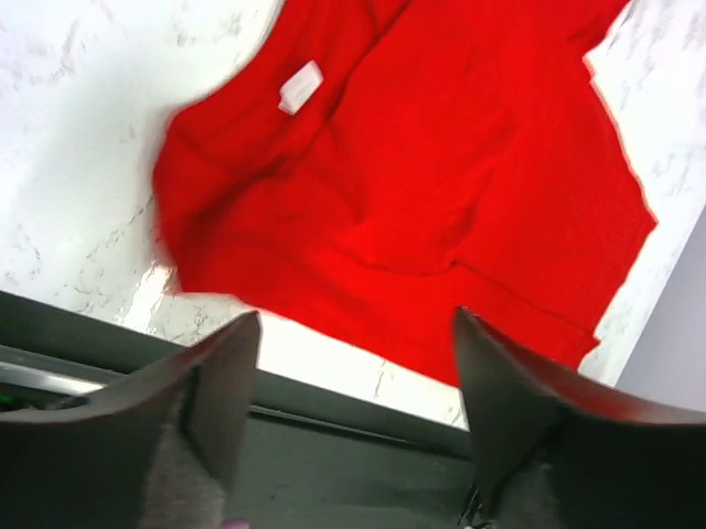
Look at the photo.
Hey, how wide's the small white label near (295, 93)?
0.6 in
